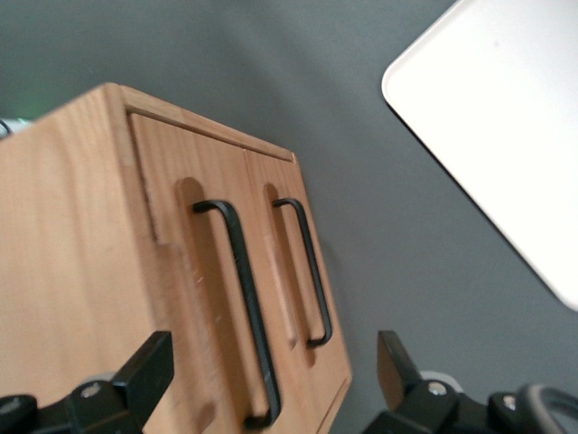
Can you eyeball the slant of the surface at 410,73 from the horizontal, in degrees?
1
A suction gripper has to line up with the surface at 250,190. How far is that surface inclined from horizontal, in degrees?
90
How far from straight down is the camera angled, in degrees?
21
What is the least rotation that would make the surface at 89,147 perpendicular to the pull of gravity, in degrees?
3
